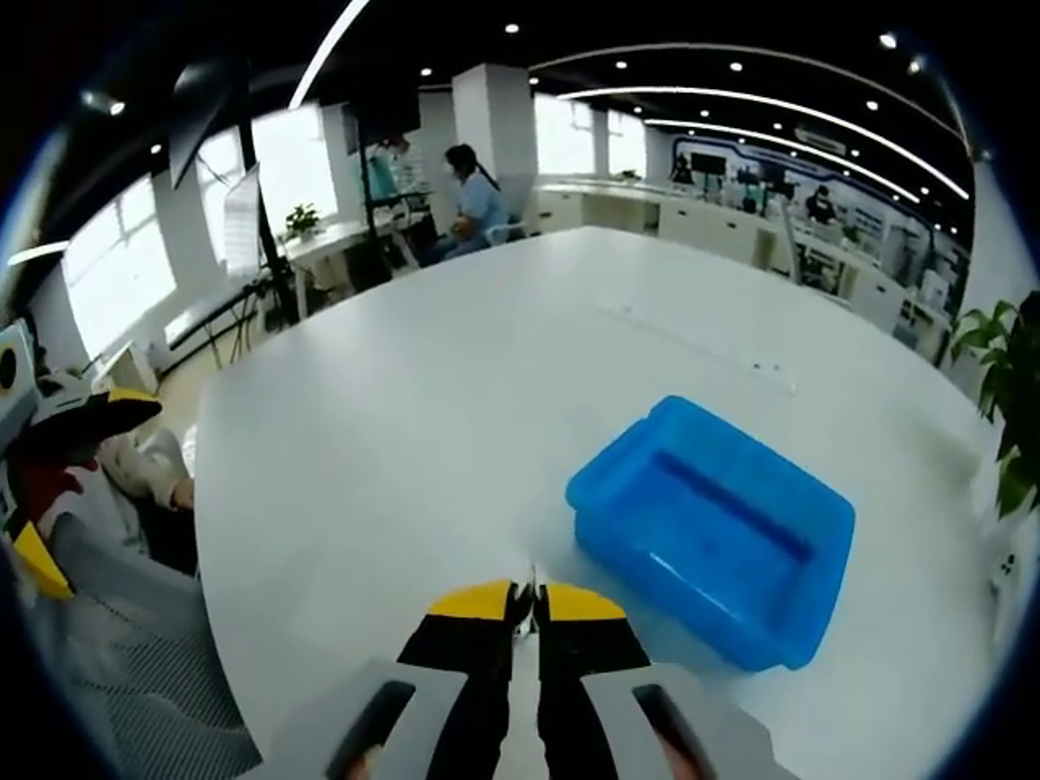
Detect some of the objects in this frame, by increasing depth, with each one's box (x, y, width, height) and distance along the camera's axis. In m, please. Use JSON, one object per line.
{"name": "blue plastic bin", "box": [567, 396, 288, 275], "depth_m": 0.199}
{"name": "white cabinet", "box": [708, 213, 49, 50], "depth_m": 1.792}
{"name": "office chair", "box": [484, 221, 42, 24], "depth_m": 1.884}
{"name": "white cabinet", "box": [658, 202, 52, 47], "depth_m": 2.028}
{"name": "green potted plant", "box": [286, 203, 34, 37], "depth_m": 2.047}
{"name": "white cabinet", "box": [538, 190, 45, 44], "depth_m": 2.689}
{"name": "computer monitor", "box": [689, 153, 37, 24], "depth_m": 3.216}

